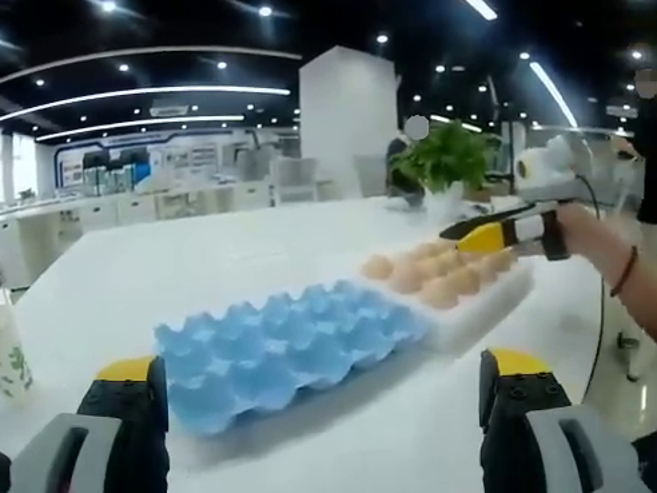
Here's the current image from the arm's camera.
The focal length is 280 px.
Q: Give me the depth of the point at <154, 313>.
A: 32.3 cm.
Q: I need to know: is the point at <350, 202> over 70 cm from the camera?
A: Yes.
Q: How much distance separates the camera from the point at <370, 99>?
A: 351.2 cm.
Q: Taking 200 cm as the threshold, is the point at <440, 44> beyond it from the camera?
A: Yes.
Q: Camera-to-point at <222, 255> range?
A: 56.3 cm.
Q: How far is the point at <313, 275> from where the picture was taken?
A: 46.9 cm.
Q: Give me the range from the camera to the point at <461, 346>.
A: 26.2 cm.
